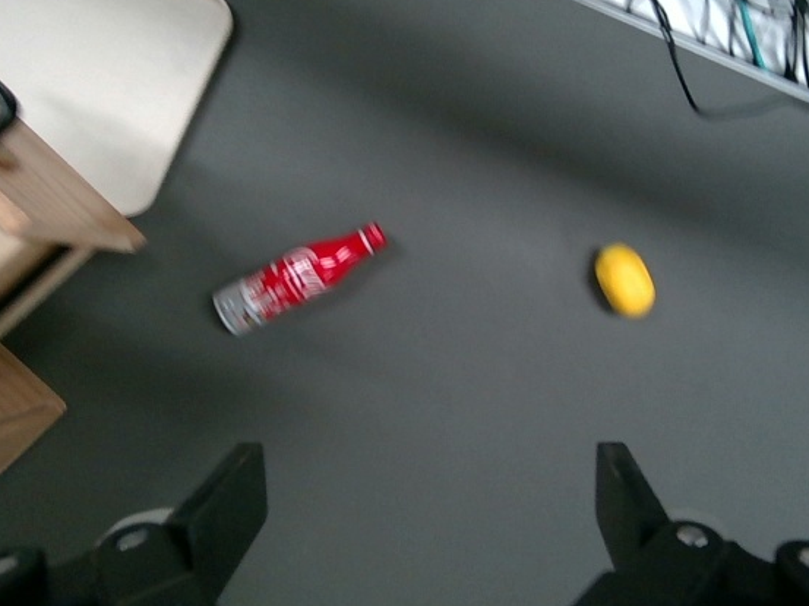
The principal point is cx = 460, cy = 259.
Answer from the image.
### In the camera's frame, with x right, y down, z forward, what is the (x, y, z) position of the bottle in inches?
[-6.7, 0.9, 23.3]

